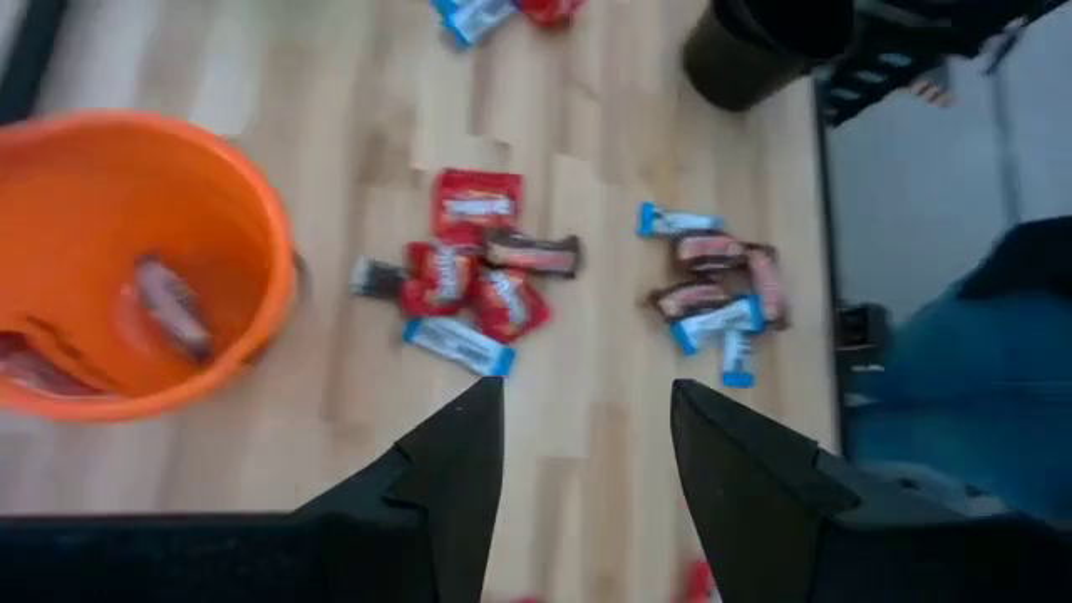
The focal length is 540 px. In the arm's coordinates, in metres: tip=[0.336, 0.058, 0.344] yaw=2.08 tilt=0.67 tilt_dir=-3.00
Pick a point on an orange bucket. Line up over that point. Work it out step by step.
Orange bucket: at (118, 252)
Going straight down, the gripper lands at: (439, 442)
Error right in the picture ≈ -0.225 m
Error up in the picture ≈ 0.122 m
Picture right, in the arm's axes = (cos(yaw), sin(yaw)) = (cos(2.08), sin(2.08)) = (-0.487, 0.873)
Picture up, in the arm's axes = (-sin(yaw), cos(yaw)) = (-0.873, -0.487)
Move = error right * picture right + error up * picture up = -0.225 * (-0.487, 0.873) + 0.122 * (-0.873, -0.487) = (0.003, -0.256) m
Target = tip + move = (0.336, 0.058) + (0.003, -0.256) = (0.339, -0.198) m
Length of the move = sqrt(0.003^2 + (-0.256)^2) = 0.256 m
Lined up before moving (within 0.02 m)? 0.256 >= 0.02, so no
